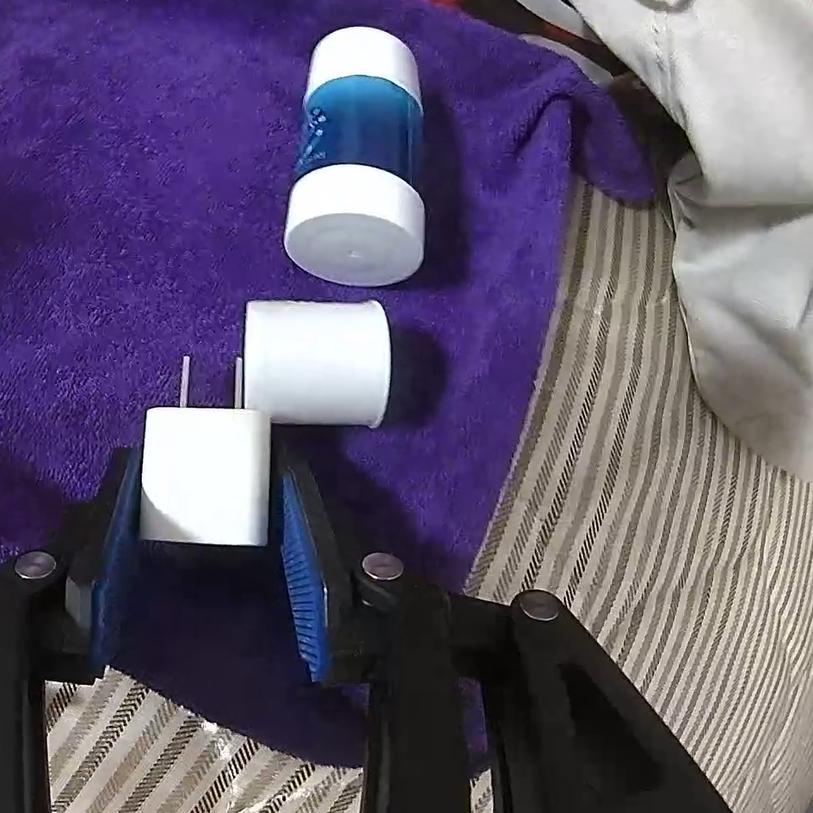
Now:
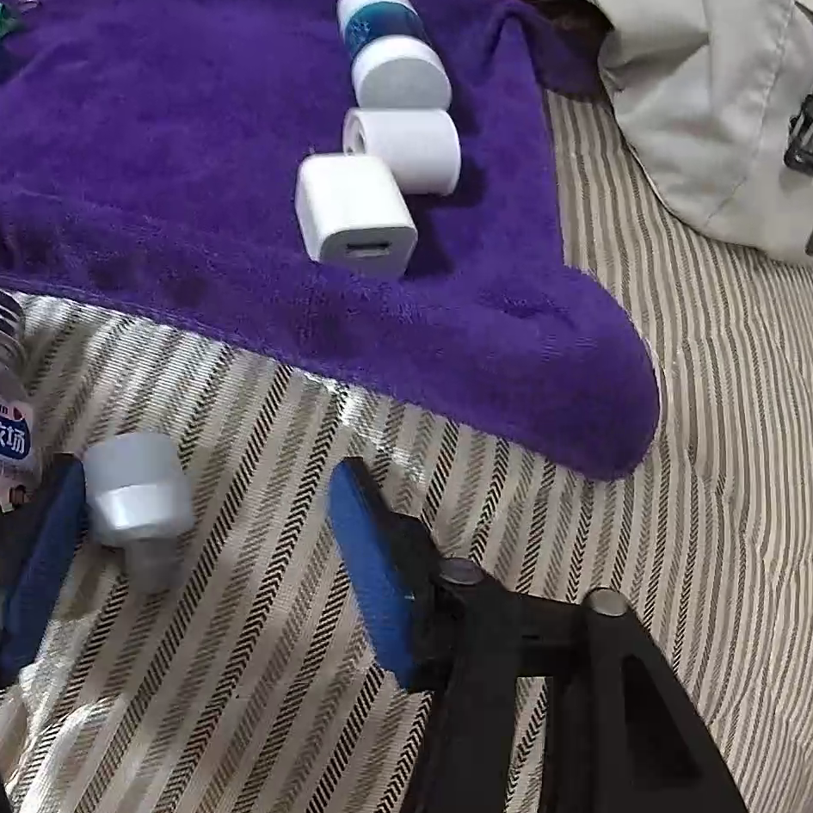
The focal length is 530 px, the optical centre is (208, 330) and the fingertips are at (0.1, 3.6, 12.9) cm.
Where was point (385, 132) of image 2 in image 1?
[276, 356]
